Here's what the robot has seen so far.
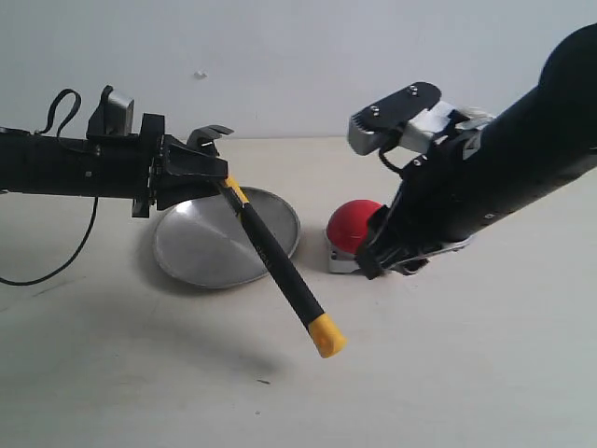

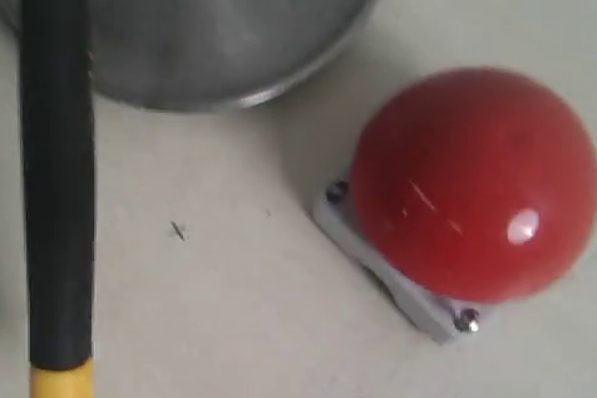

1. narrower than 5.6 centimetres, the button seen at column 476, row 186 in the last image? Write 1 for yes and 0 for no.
0
